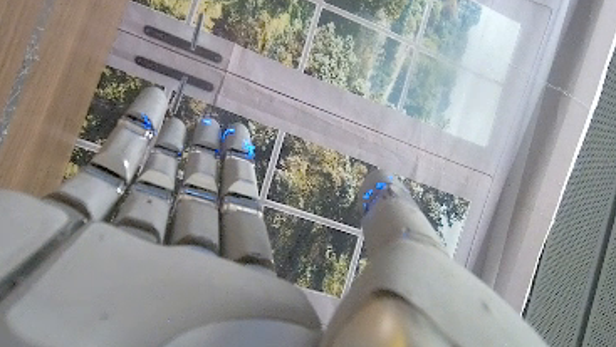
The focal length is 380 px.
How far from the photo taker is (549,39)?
798mm

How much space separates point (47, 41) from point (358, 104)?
48.8 centimetres

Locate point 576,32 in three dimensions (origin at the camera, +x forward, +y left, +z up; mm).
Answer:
(807, -518, 258)

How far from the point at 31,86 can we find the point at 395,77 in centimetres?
56.7

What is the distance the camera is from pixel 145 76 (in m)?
0.548

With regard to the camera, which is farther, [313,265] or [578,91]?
[578,91]

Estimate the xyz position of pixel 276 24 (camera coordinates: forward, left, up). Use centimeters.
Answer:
(61.5, 5.6, 23.0)

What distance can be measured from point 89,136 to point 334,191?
1.341 feet

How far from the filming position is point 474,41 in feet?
2.440

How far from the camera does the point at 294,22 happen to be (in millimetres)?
625

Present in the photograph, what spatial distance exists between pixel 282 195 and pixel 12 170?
1.300 ft

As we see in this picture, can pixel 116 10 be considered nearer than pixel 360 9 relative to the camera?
Yes

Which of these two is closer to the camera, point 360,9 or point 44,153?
point 44,153

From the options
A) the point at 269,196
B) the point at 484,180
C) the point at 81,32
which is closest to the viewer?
the point at 81,32

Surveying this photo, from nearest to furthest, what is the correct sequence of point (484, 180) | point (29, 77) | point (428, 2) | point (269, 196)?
point (29, 77) < point (269, 196) < point (428, 2) < point (484, 180)

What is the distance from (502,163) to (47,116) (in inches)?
30.40

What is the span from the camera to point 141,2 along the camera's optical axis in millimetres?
540

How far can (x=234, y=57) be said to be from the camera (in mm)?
593

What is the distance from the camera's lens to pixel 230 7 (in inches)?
23.11

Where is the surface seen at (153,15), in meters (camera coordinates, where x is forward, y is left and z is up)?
(0.545, 0.240, 0.225)

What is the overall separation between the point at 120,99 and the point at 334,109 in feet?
1.159

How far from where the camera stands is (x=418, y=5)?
0.701 metres

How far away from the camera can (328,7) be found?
2.112ft
